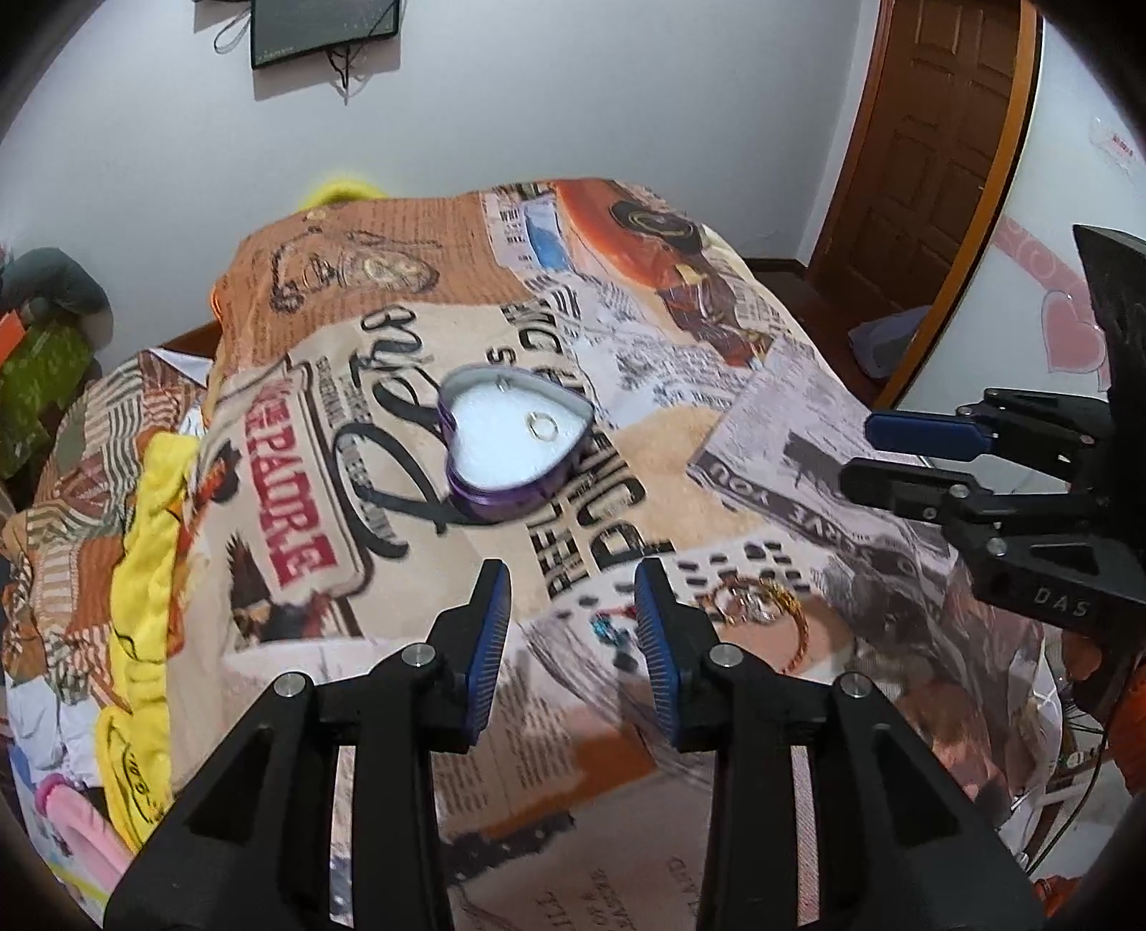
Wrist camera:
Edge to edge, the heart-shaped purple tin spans 85 millimeters.
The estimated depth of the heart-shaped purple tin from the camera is 276 millimeters.
